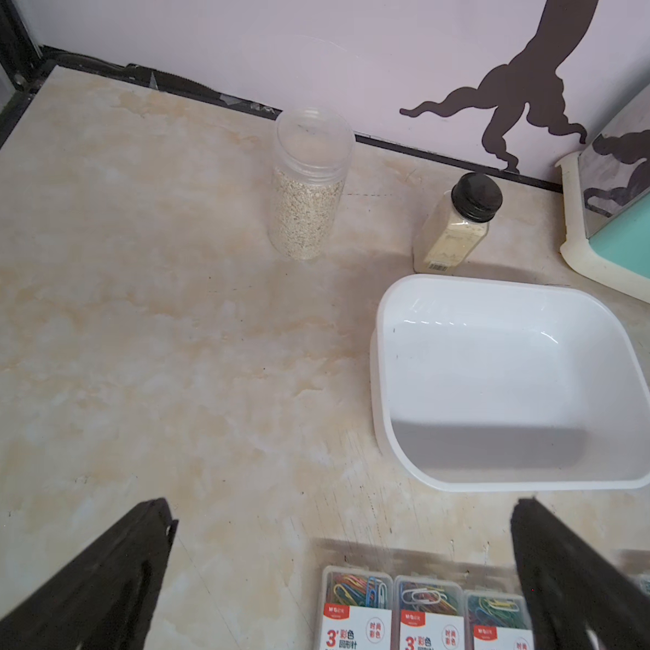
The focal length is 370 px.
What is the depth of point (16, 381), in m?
0.283
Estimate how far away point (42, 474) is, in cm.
26.3
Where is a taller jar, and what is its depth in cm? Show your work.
Pixel: (309, 188)
Opposite edges: (270, 177), (343, 189)
Size in the image = √((343 − 270)² + (189 − 177)²) = 74 px
Real size ≈ 5.9 cm
Depth = focal length × real size ÷ size in the image = 370 × 5.9 ÷ 74 = 29.5 cm
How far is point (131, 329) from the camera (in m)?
0.315
